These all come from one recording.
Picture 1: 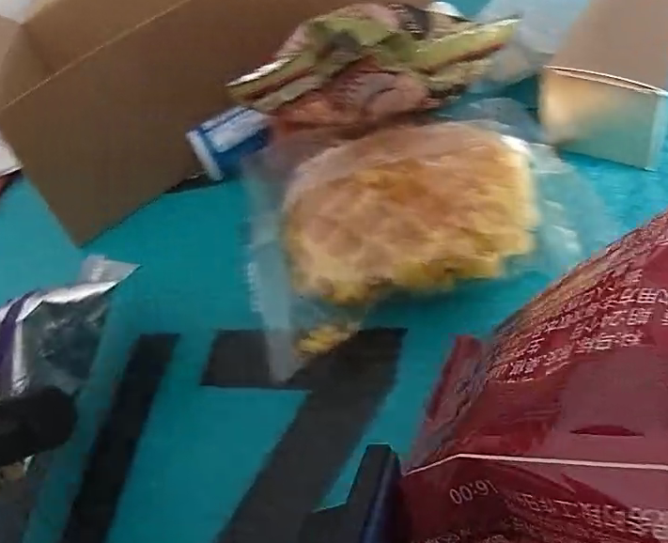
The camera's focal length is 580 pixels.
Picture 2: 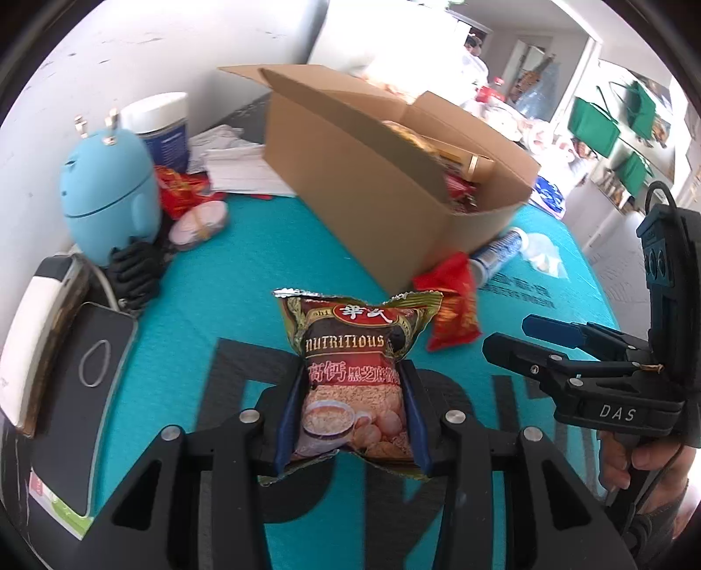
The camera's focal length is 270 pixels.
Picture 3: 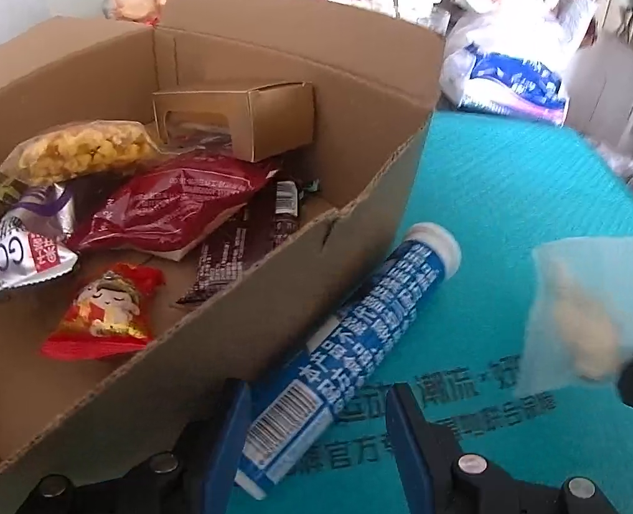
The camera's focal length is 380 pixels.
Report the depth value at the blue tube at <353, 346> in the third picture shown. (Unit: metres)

The blue tube at <353, 346> in the third picture shown sits about 0.140 m away.

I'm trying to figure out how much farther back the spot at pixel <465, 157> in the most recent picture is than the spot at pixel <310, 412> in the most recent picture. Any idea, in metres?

0.161 m more distance.

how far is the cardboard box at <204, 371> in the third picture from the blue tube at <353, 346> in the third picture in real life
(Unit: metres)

I'd say 0.064 m.

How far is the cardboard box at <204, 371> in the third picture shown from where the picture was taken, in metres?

Close to 0.093 m.

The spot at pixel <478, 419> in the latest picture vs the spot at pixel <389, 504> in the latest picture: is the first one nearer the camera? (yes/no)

no

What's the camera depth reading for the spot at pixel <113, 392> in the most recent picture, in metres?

Its depth is about 0.067 m.

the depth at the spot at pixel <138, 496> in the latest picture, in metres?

Its depth is about 0.058 m.

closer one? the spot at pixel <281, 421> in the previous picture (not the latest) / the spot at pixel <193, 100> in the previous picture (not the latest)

The spot at pixel <281, 421> in the previous picture (not the latest) is the nearer one.

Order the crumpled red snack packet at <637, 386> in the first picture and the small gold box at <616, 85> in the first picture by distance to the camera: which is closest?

The crumpled red snack packet, by the look of it.

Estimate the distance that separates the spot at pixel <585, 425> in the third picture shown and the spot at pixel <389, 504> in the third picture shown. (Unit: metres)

It comes to 0.109 m.

